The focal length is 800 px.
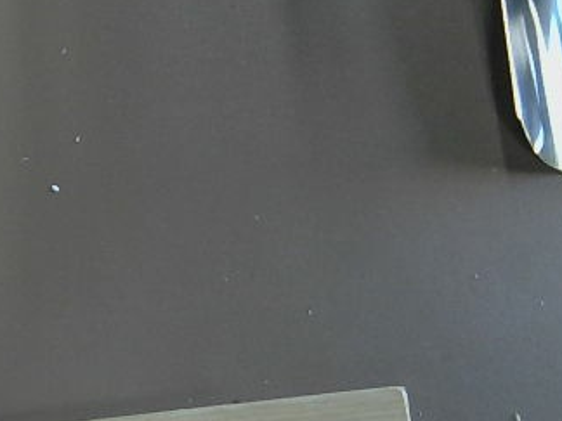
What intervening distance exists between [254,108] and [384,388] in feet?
0.422

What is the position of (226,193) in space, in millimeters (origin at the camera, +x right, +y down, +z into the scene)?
(-23, -7, 338)

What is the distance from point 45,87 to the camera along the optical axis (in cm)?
34.9

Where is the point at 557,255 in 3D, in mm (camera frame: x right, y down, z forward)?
(110, 18, 334)

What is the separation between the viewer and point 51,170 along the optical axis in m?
0.341

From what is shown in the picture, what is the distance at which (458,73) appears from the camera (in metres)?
0.351

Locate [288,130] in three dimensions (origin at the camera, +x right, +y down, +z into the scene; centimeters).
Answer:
(0.3, -3.4, 34.5)

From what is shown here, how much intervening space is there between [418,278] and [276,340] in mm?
63

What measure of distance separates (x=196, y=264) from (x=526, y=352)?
0.134 meters

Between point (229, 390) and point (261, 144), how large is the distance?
0.339 feet

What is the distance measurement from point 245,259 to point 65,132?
9.7cm

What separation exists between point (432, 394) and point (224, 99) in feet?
0.486

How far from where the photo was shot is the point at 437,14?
0.357 m

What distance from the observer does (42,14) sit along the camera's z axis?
357mm

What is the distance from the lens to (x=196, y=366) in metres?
0.322

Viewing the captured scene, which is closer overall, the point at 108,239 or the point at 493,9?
the point at 108,239

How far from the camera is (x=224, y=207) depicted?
33.7 centimetres

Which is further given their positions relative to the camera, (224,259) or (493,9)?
(493,9)

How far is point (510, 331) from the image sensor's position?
0.327 metres

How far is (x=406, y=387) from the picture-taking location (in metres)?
0.321

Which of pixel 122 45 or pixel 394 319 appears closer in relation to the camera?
pixel 394 319
